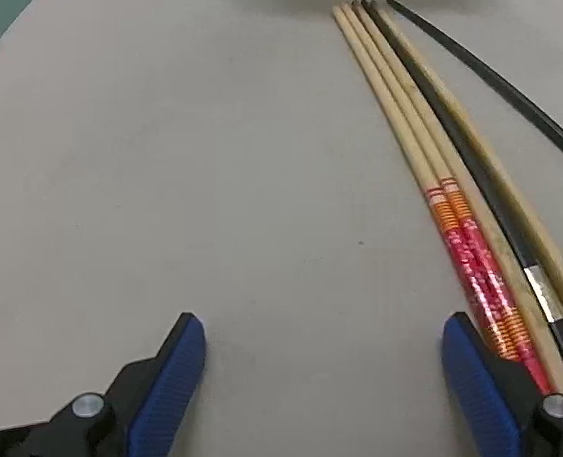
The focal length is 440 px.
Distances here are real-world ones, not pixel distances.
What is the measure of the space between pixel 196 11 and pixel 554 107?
8.50 inches

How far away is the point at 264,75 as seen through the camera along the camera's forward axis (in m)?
0.198

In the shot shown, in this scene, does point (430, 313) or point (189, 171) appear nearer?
point (430, 313)

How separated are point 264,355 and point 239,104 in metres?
0.113

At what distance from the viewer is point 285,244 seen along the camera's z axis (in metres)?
0.141

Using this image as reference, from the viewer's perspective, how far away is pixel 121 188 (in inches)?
6.40

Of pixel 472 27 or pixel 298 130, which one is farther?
pixel 472 27

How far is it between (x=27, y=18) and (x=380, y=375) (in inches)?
14.77

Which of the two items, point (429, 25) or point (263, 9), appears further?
point (263, 9)

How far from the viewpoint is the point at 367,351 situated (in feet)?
0.386

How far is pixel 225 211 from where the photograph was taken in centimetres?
15.2

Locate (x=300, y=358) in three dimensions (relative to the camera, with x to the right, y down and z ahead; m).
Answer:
(0.005, 0.037, 0.118)

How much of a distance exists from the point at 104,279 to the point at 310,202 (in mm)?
77

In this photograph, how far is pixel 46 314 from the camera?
0.132 metres

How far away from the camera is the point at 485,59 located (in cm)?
20.0

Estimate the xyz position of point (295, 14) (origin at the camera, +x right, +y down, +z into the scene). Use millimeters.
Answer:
(6, -126, 234)

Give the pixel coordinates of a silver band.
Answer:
(542,293)

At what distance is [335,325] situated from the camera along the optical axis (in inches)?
4.85
